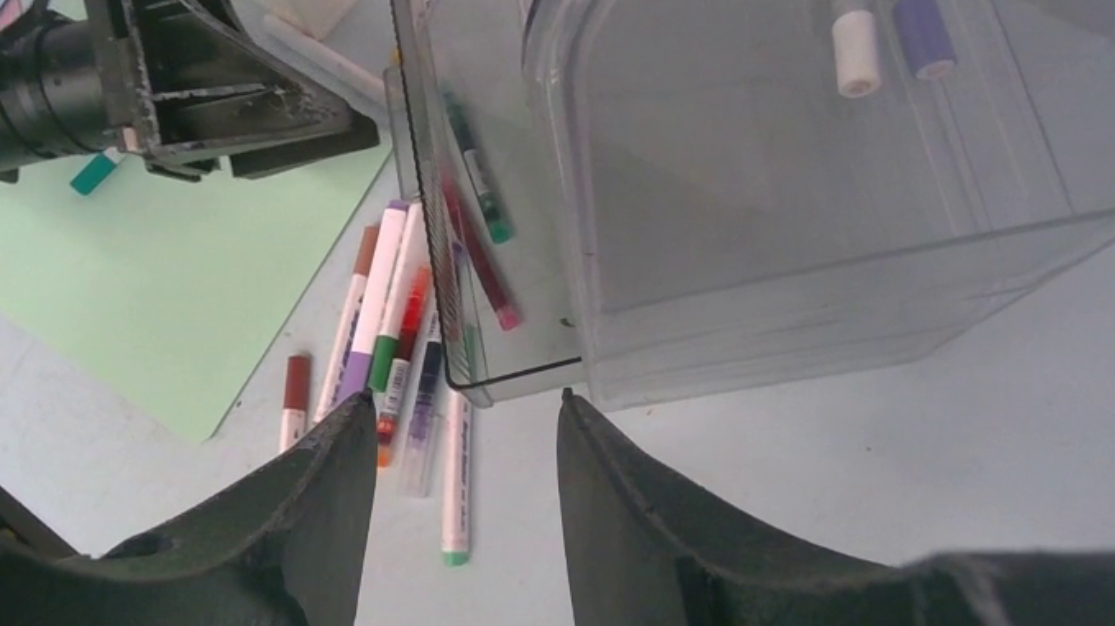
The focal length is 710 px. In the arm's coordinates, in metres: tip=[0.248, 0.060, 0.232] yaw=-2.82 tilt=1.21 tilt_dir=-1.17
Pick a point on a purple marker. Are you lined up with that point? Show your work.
Purple marker: pixel (396, 216)
Spot straight below the gripper: (552, 494)
Gap right in the image ~ -0.083 m
Gap up in the image ~ 0.156 m
Image right, in the arm's axes = (cos(yaw), sin(yaw)) = (cos(-2.82), sin(-2.82)) = (-0.949, -0.316)
Image up, in the arm's axes = (-sin(yaw), cos(yaw)) = (0.316, -0.949)
Move = gap right * image right + gap up * image up = -0.083 * (-0.949, -0.316) + 0.156 * (0.316, -0.949) = (0.128, -0.122) m
Goal = tip + move = (0.248, 0.060) + (0.128, -0.122) = (0.376, -0.062) m
Length of the move = sqrt(0.128**2 + (-0.122)**2) = 0.177 m
Lined up (within 0.02 m)? 0.177 >= 0.02, so no
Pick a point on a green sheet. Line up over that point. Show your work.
Green sheet: pixel (150, 273)
Spot straight below the gripper: (552, 494)
Gap right in the image ~ -0.245 m
Gap up in the image ~ 0.138 m
Image right, in the arm's axes = (cos(yaw), sin(yaw)) = (cos(-2.82), sin(-2.82)) = (-0.949, -0.316)
Image up, in the arm's axes = (-sin(yaw), cos(yaw)) = (0.316, -0.949)
Move = gap right * image right + gap up * image up = -0.245 * (-0.949, -0.316) + 0.138 * (0.316, -0.949) = (0.276, -0.054) m
Goal = tip + move = (0.248, 0.060) + (0.276, -0.054) = (0.524, 0.006) m
Length of the move = sqrt(0.276**2 + (-0.054)**2) = 0.281 m
Lined up before moving (within 0.02 m)? 0.281 >= 0.02, so no
